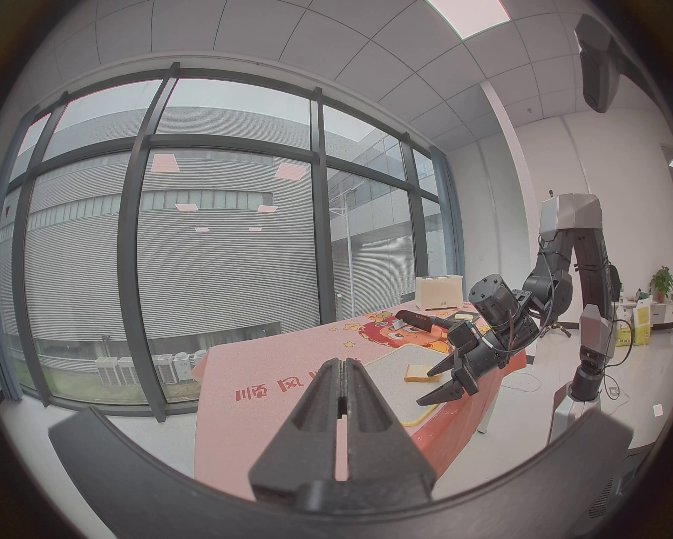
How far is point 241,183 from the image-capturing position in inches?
48.26

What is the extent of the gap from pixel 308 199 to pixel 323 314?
1.01 m

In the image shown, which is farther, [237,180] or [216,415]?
[237,180]

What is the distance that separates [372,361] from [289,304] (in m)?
1.09

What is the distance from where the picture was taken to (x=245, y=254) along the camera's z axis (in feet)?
4.13

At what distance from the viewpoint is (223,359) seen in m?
0.45

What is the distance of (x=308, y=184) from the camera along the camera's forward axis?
154.0 cm

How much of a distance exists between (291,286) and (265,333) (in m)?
0.42

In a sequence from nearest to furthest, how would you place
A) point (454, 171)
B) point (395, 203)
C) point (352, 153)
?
point (352, 153) < point (395, 203) < point (454, 171)

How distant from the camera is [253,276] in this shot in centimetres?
128.6

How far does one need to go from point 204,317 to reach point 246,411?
3.626ft

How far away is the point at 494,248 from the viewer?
83.54 inches

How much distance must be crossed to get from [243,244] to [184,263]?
1.438ft

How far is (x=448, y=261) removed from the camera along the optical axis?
2.40 m

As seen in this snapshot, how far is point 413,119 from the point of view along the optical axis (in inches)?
75.84

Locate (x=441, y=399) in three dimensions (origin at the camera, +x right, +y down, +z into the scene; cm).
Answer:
(16.0, 19.3, 21.6)

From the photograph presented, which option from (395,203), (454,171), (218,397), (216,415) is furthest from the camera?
(454,171)

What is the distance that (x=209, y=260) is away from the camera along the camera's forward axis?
43.94 inches

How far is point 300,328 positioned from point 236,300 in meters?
0.56

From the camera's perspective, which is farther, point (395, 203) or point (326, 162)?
point (395, 203)

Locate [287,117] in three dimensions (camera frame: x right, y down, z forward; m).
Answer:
(-0.450, -1.451, 1.401)

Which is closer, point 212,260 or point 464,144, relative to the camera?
point 212,260

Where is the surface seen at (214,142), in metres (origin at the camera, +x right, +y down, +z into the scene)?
(-0.893, -0.948, 1.030)
